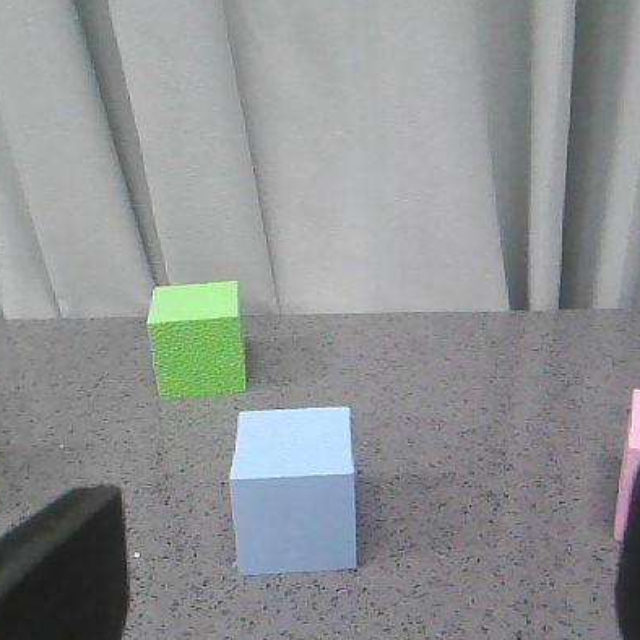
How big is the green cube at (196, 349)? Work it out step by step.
Physical span ≈ 7.9 cm
Edge pixels: (191, 285), (201, 393)
Apparent span = √((201 − 191)² + (393 − 285)²) = 108 px
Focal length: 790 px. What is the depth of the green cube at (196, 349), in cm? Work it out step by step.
Depth = focal length × physical span ÷ apparent span = 790 × 7.9 ÷ 108 = 57.8 cm
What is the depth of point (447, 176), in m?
0.626
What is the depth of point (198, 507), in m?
0.456
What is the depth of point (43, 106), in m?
0.598
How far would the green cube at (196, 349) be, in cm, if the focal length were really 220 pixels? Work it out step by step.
Depth = focal length × physical span ÷ apparent span = 220 × 7.9 ÷ 108 = 16.1 cm
